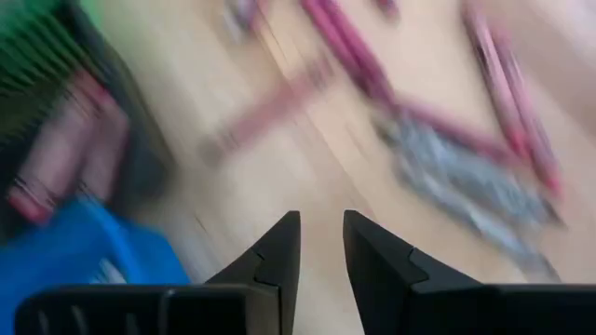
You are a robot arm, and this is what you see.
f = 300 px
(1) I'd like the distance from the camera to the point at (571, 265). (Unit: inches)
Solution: roughly 5.8 in
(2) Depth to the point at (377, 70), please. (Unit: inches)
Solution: roughly 6.6 in
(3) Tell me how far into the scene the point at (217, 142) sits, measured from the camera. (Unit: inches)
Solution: roughly 7.1 in
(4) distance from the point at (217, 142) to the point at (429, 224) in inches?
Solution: roughly 5.0 in
